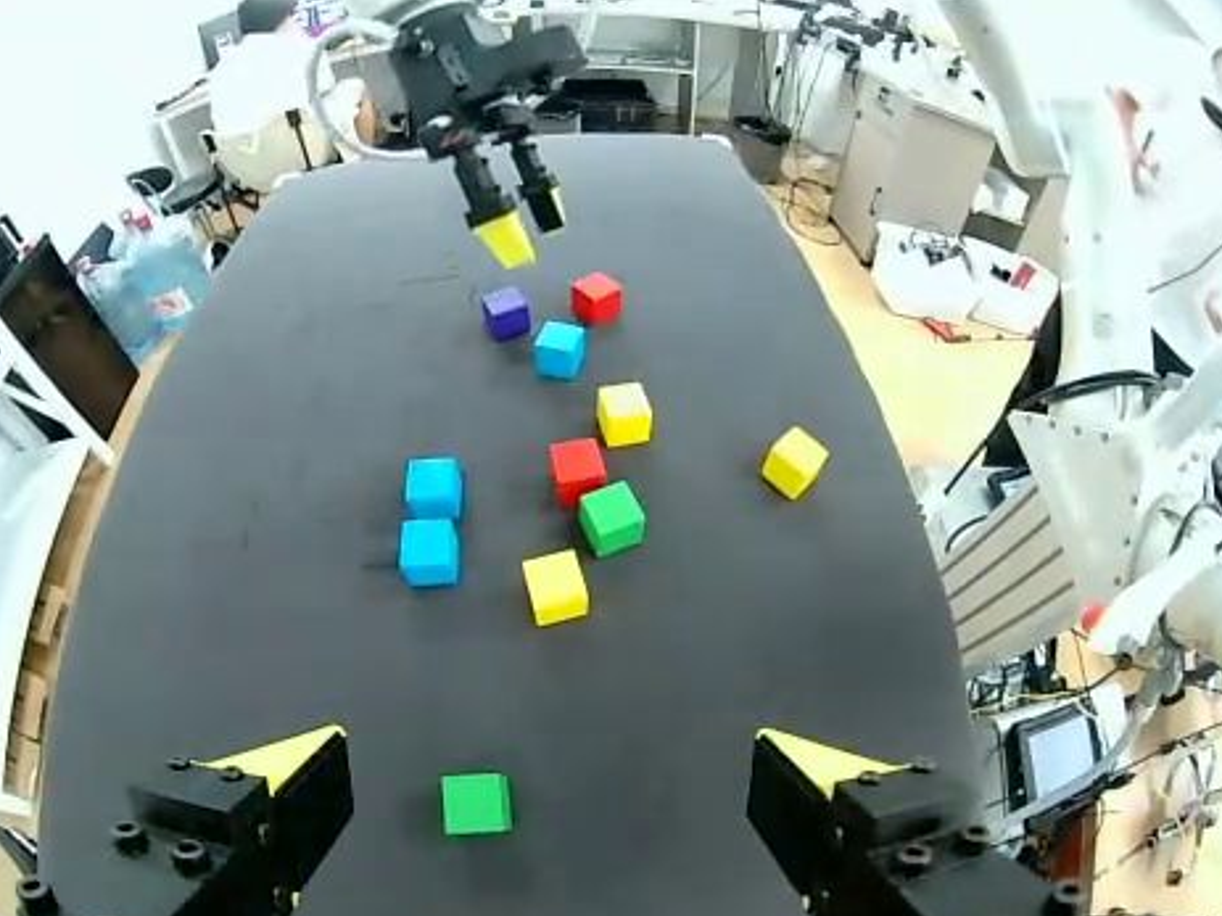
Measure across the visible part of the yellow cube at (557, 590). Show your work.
Actual size ≈ 3.8 cm
Edges: (547, 554), (565, 618)
Size in pixels = √((565 - 547)² + (618 - 554)²) = 66 px
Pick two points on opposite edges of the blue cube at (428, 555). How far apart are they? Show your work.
Actual size ≈ 4.0 cm
Edges: (428, 521), (428, 587)
Size in pixels = 587 - 521 = 66 px
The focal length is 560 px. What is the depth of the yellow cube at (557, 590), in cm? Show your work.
Depth = focal length × actual size / size in pixels = 560 × 3.8 / 66 = 32.2 cm
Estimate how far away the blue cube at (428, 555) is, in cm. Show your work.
Depth = focal length × actual size / size in pixels = 560 × 4.0 / 66 = 33.9 cm
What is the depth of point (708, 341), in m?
0.44
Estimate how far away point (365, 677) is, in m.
0.32
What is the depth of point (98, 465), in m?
1.44
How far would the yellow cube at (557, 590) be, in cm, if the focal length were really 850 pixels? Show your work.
Depth = focal length × actual size / size in pixels = 850 × 3.8 / 66 = 48.9 cm
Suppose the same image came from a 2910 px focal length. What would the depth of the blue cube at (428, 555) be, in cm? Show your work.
Depth = focal length × actual size / size in pixels = 2910 × 4.0 / 66 = 176.4 cm
